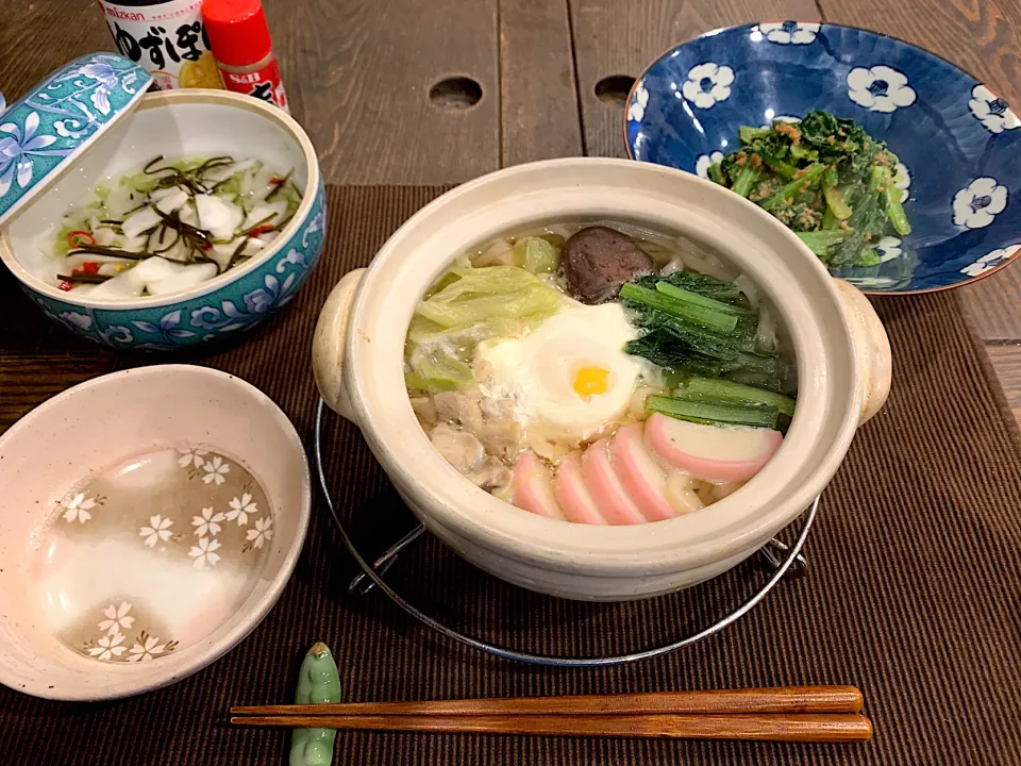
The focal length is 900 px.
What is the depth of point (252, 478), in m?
0.397
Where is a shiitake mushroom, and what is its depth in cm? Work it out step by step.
Pixel: (602, 264)
Edge pixels: (561, 271), (650, 255)
Size in pixels = √((650 − 561)² + (271 − 255)²) = 90 px
Actual size ≈ 3.8 cm
Distance from the camera = focal length × actual size / size in pixels = 900 × 3.8 / 90 = 38.0 cm
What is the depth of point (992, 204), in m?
0.494
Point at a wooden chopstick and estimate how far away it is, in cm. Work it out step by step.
Pixel: (614, 725)
Edge pixels: (231, 719), (869, 730)
Size in pixels = √((869 − 231)² + (730 − 719)²) = 638 px
Actual size ≈ 24.4 cm
Distance from the camera = focal length × actual size / size in pixels = 900 × 24.4 / 638 = 34.4 cm
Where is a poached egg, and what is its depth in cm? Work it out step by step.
Pixel: (567, 371)
Edge pixels: (488, 395), (639, 333)
Size in pixels = √((639 − 488)² + (395 − 333)²) = 163 px
Actual size ≈ 6.4 cm
Distance from the camera = focal length × actual size / size in pixels = 900 × 6.4 / 163 = 35.3 cm
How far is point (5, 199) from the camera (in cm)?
38.4
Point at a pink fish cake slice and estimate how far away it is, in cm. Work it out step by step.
Pixel: (710, 448)
Edge pixels: (646, 439), (772, 455)
Size in pixels = √((772 − 646)² + (455 − 439)²) = 127 px
Actual size ≈ 4.7 cm
Distance from the camera = focal length × actual size / size in pixels = 900 × 4.7 / 127 = 33.3 cm
